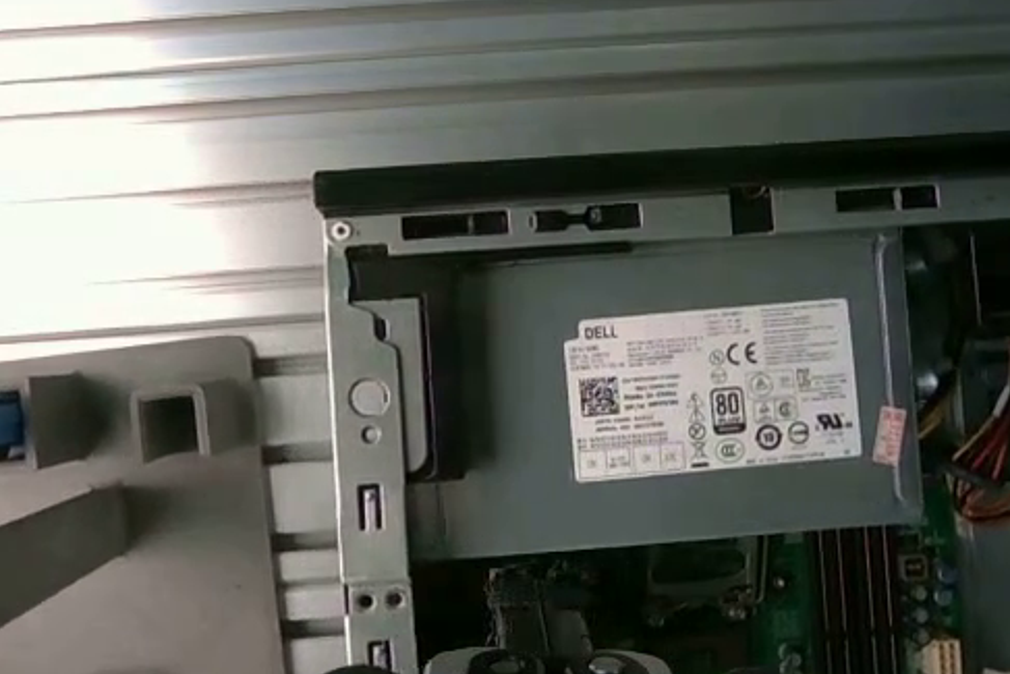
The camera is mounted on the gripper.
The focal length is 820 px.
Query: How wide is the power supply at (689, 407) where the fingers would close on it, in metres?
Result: 0.078
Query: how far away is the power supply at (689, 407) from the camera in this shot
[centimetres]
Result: 21.7
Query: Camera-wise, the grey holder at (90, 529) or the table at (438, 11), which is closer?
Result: grey holder
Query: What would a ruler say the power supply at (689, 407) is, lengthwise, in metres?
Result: 0.121
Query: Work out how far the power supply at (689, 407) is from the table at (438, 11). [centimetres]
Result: 24.2
